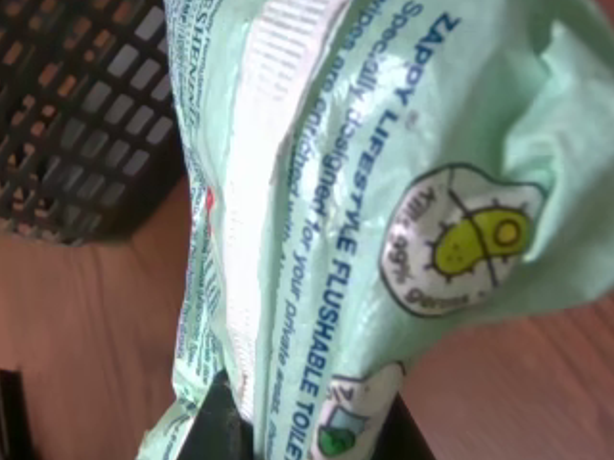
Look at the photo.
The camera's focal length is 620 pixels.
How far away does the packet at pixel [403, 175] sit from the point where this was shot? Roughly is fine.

In camera coordinates, the packet at pixel [403, 175] has a depth of 6 cm.

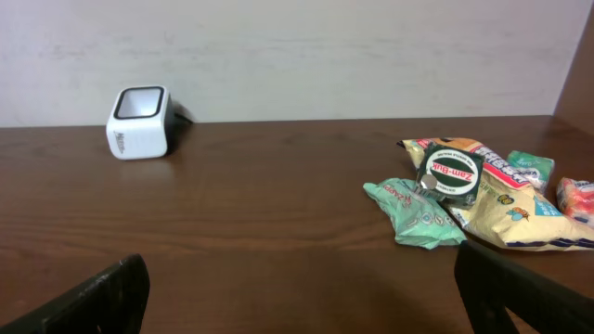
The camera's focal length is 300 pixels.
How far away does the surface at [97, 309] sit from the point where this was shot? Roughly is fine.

In camera coordinates, the surface at [97, 309] has a depth of 7 cm.

